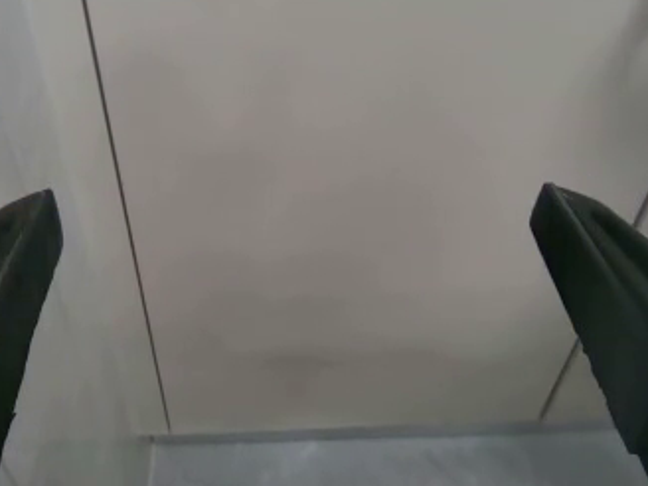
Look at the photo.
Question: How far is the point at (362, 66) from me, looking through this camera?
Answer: 0.414 m

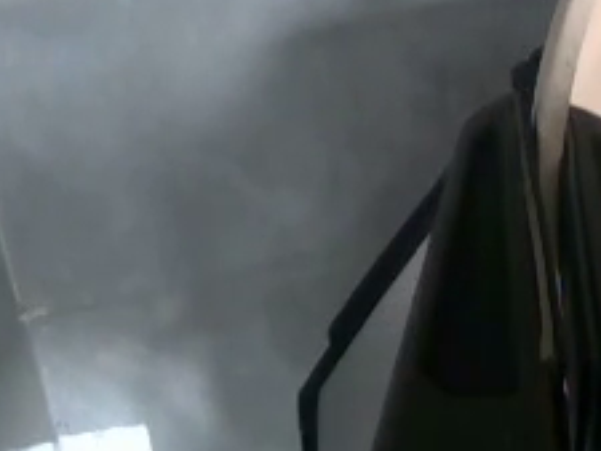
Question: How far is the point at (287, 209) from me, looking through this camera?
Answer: 0.682 m

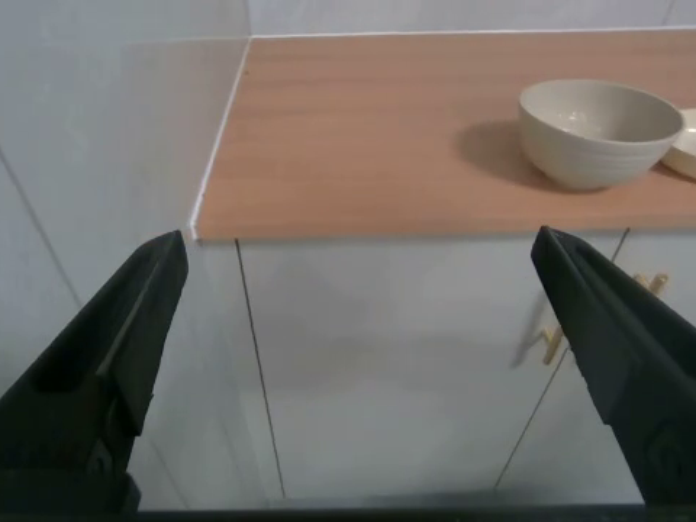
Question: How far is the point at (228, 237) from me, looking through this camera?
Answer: 0.426 m

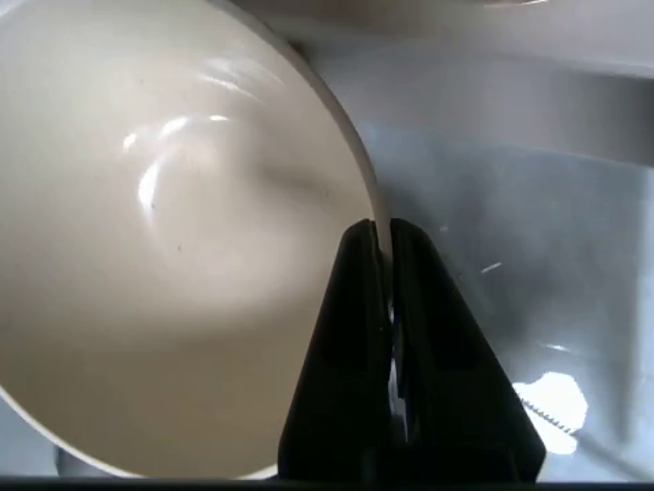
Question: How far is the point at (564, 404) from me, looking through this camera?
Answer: 0.597 m

